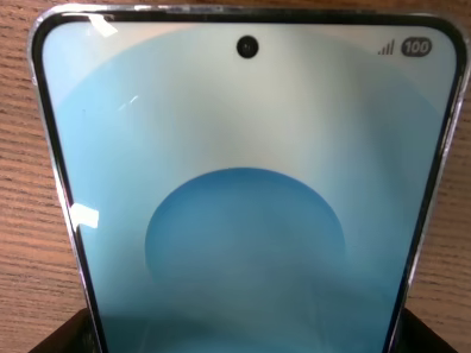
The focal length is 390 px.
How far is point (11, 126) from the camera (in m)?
0.10
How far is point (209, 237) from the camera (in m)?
0.07
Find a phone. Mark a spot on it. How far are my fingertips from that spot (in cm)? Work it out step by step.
Where the fingertips would meet: at (244, 330), depth ~ 9.5 cm
Phone: at (249, 123), depth ~ 6.4 cm
Ahead = object depth - fingertip depth = 6.4 - 9.5 = -3.1 cm
Right of the fingertips ~ 0.1 cm
Down from the fingertips ~ -4.5 cm
Total distance = sqrt(ahead**2 + right**2 + down**2) = sqrt((-3.1)**2 + 0.1**2 + (-4.5)**2) = 5.5 cm
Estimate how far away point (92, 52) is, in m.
0.06
